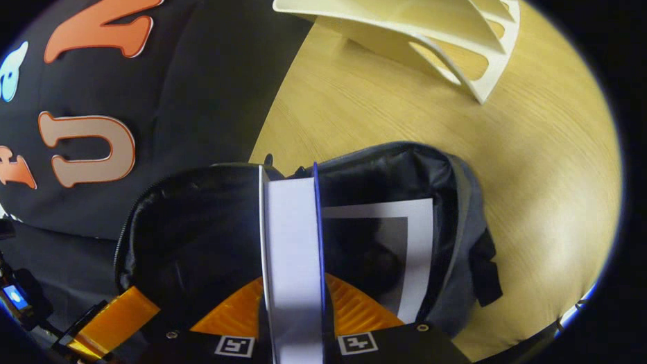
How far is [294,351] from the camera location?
9.1 centimetres

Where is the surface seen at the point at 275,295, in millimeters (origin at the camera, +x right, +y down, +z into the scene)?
(-24, 70, 104)

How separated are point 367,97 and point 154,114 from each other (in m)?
0.491

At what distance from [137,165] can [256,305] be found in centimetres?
64.1

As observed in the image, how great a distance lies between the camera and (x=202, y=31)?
0.324 m

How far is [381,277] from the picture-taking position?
0.217 meters

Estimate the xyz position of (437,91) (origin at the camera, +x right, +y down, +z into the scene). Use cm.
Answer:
(14.5, -12.3, 22.6)

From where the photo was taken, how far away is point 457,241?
166 mm

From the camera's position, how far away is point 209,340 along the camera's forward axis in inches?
2.10

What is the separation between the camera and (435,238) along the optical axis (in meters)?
0.184

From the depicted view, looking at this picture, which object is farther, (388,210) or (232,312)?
(388,210)

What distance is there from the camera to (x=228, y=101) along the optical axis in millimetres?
517

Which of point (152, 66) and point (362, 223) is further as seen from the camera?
point (152, 66)

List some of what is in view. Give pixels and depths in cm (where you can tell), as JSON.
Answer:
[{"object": "cream bookshelf", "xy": [410, 8]}, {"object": "bag", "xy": [467, 224], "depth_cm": 17.0}]

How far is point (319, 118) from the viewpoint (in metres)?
0.424

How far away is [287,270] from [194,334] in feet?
0.208

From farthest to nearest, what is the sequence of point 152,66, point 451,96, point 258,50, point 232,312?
point 258,50 → point 152,66 → point 451,96 → point 232,312

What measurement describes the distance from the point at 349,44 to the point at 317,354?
494 mm
